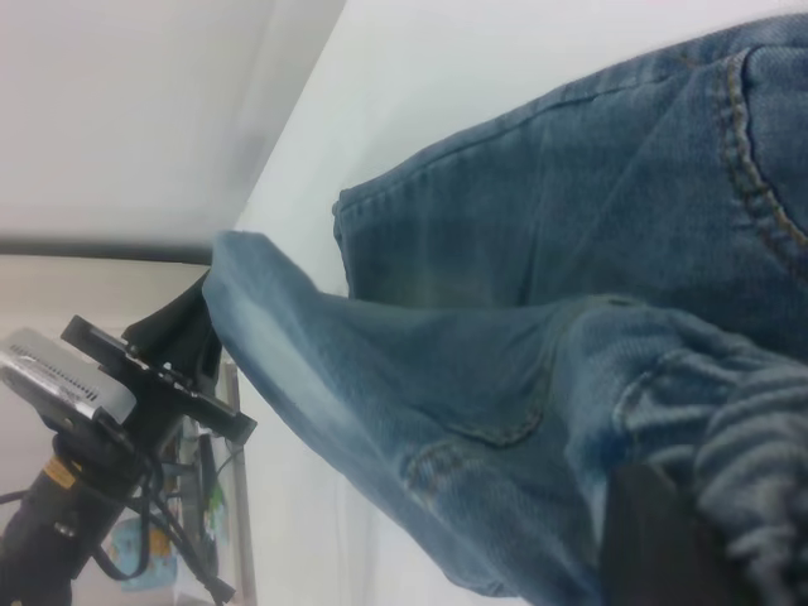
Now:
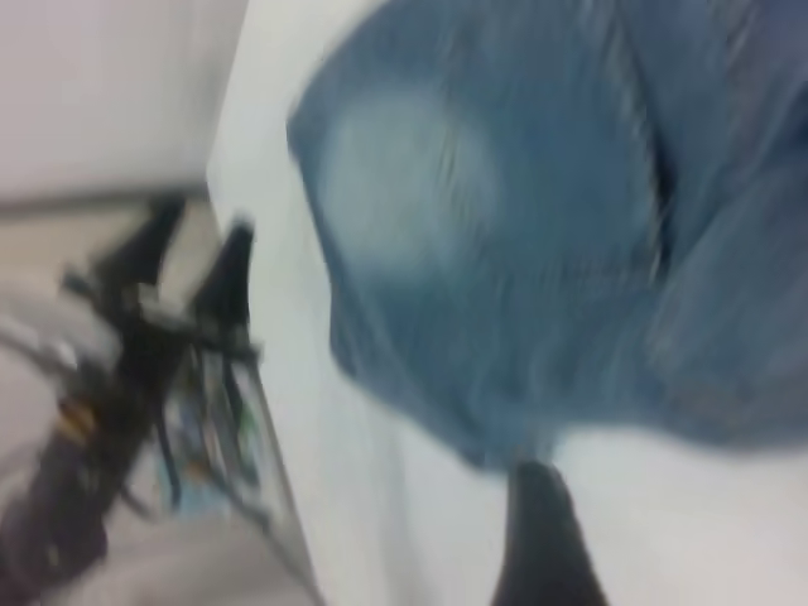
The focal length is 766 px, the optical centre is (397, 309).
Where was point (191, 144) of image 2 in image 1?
[213, 217]
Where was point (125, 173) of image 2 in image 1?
[145, 235]
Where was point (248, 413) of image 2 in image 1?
[218, 488]
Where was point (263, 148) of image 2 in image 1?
[284, 230]
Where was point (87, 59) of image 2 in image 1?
[133, 127]
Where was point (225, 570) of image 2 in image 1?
out of view
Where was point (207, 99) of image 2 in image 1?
[237, 177]
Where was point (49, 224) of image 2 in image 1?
[63, 272]
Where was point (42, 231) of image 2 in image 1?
[55, 278]
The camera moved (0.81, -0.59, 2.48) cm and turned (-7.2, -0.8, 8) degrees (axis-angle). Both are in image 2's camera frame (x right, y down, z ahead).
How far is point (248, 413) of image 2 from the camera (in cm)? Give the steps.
In image 1: (218, 488)
Lens distortion: small
Without the rotation = (218, 488) rotated by (7.2, 0.8, -8) degrees = (252, 410)
Shift in x = 252 − 248 = 4 px, too small to triangulate
Estimated depth ≈ 171.3 cm
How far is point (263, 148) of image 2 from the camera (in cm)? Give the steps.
In image 1: (284, 230)
Lens distortion: small
Without the rotation = (284, 230) rotated by (7.2, 0.8, -8) degrees = (276, 148)
Shift in x = 276 − 263 = 13 px
Pixels from centre = 276 − 397 = -121 px
Depth = (focal length × move right − pixels from centre × move ahead) ÷ shift = (766 × 0.81 − (-121) × 2.48) ÷ 13 = (620.46 − (-300.08)) ÷ 13 = 920.54 ÷ 13 = 70.8 cm
